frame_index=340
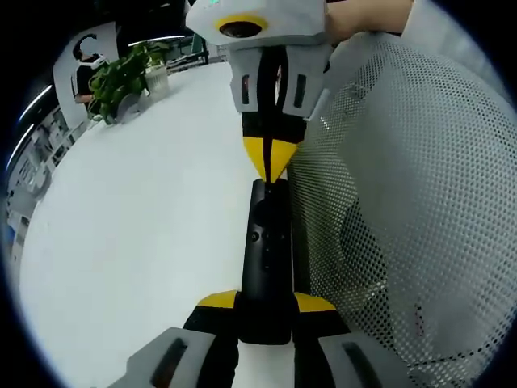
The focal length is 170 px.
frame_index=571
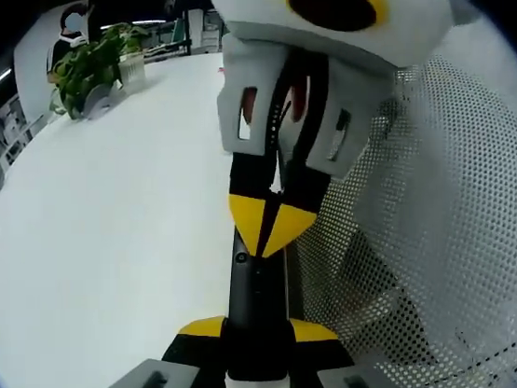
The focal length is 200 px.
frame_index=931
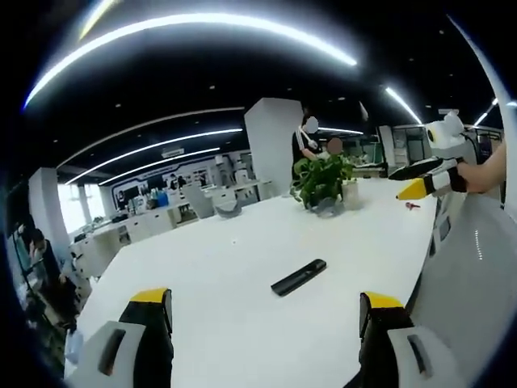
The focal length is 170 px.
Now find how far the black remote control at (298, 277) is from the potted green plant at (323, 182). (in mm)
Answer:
576
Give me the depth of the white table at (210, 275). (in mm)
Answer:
458
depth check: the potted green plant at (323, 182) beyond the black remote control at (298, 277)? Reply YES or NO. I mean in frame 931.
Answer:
YES
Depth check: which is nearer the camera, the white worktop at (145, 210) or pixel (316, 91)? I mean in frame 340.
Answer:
pixel (316, 91)
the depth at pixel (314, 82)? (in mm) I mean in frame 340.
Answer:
93
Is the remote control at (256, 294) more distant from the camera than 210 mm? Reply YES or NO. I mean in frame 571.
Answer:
NO
